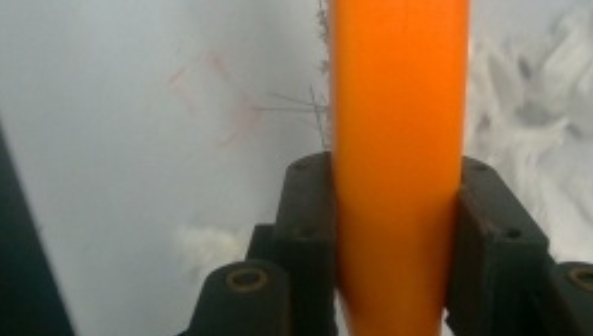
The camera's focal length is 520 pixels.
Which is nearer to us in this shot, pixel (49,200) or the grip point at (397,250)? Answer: grip point at (397,250)
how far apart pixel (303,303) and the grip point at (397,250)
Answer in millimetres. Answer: 20
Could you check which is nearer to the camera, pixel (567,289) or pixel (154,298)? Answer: pixel (567,289)
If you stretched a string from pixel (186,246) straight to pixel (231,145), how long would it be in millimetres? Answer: 49
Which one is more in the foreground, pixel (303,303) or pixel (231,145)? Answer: pixel (303,303)
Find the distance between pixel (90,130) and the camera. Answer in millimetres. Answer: 253
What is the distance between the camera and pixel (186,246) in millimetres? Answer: 233
